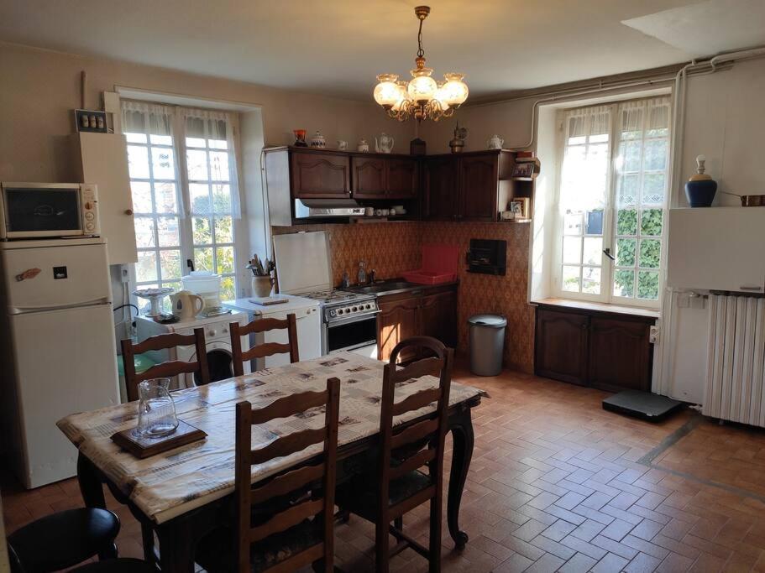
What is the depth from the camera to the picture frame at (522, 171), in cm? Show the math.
Edges: (512, 172), (534, 172)
Real span parallel to the image plane ≈ 20.5 cm
Span in pixels = 534 - 512 = 22 px
Focal length ≈ 550 px
Distance from the camera = focal length × real span / span in pixels = 550 × 20.5 / 22 = 512.5 cm
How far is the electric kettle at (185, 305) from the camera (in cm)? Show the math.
Edges: (171, 303), (204, 303)
Real span parallel to the image plane ≈ 23.8 cm
Span in pixels = 204 - 171 = 33 px
Distance from the camera = focal length × real span / span in pixels = 550 × 23.8 / 33 = 396.7 cm
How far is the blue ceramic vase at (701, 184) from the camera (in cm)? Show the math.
Edges: (705, 159), (688, 203)
Real span parallel to the image plane ≈ 35.0 cm
Span in pixels = √((705 - 688)² + (203 - 159)²) = 47 px
Distance from the camera = focal length × real span / span in pixels = 550 × 35.0 / 47 = 409.6 cm
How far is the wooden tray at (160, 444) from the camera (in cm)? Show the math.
Edges: (111, 438), (206, 435)
Real span parallel to the image plane ≈ 34.1 cm
Span in pixels = √((206 - 111)² + (438 - 435)²) = 95 px
Distance from the camera = focal length × real span / span in pixels = 550 × 34.1 / 95 = 197.4 cm
